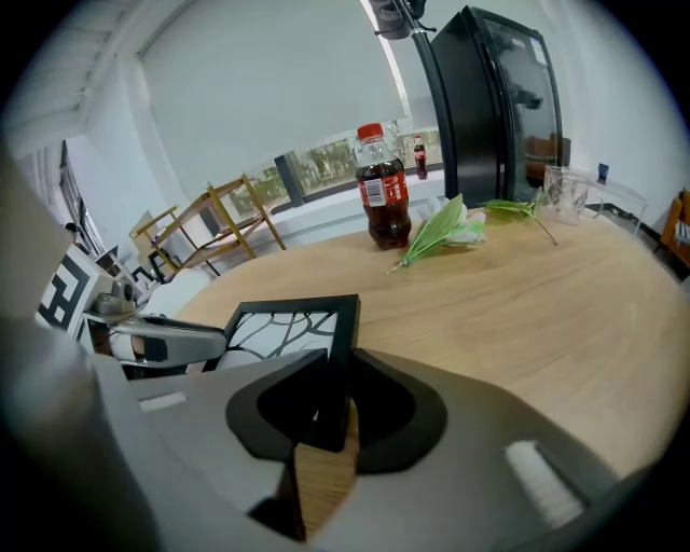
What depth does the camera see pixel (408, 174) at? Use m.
I'd estimate 0.917m.
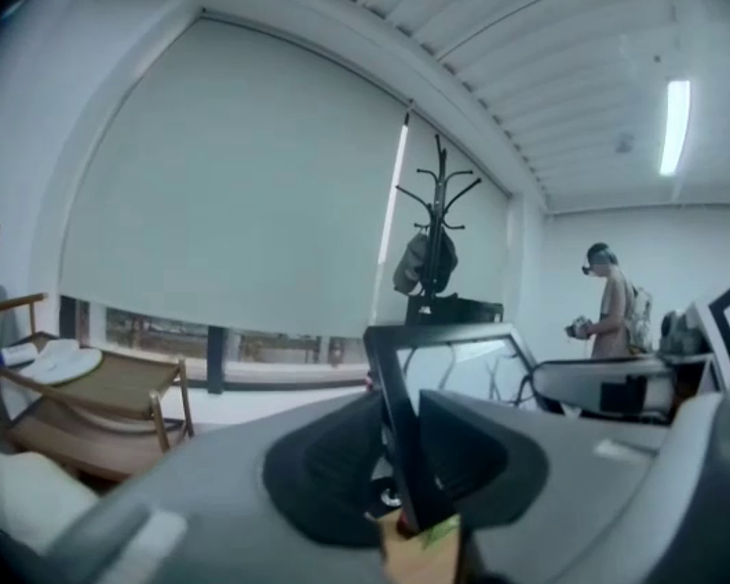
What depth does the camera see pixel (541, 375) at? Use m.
I'd estimate 0.124m.
